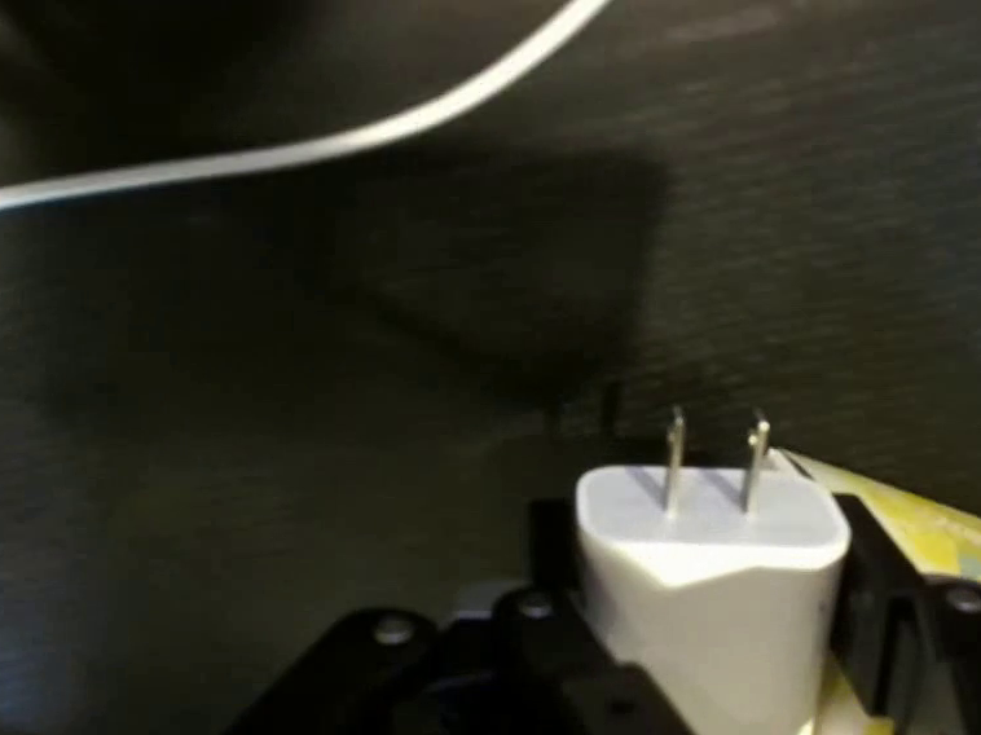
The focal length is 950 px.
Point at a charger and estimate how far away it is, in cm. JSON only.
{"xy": [713, 545], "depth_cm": 15.0}
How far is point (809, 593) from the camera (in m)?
0.153
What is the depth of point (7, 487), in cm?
19.9
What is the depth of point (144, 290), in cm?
18.2
